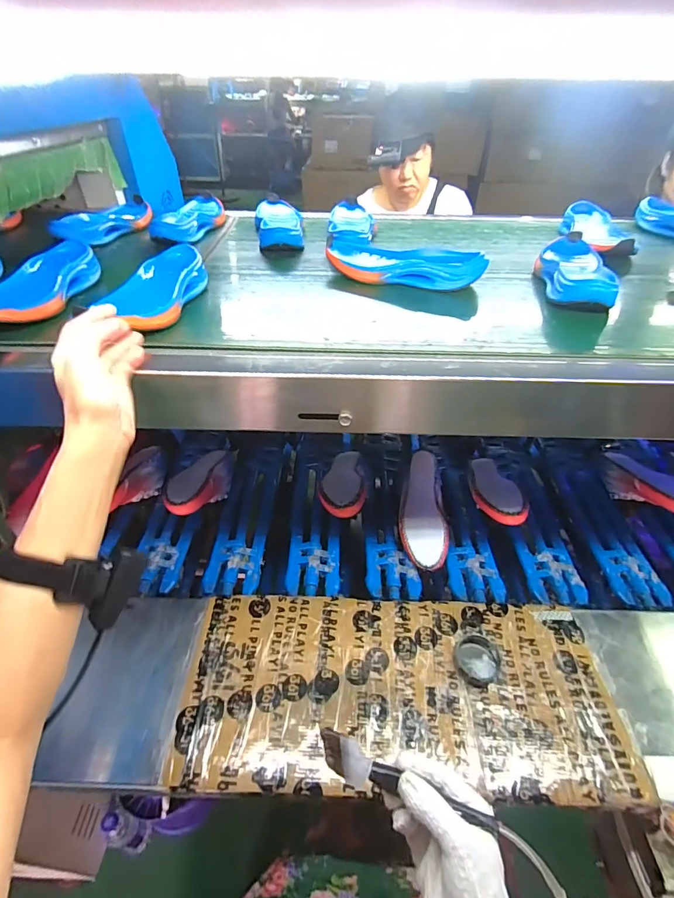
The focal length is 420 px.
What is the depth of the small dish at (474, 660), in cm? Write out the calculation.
Edges: (477, 634), (477, 687)
Real size ≈ 7.4 cm
Size in the image = 687 - 634 = 53 px
Distance = focal length · real size / size in the image = 420 · 7.4 / 53 = 58.6 cm
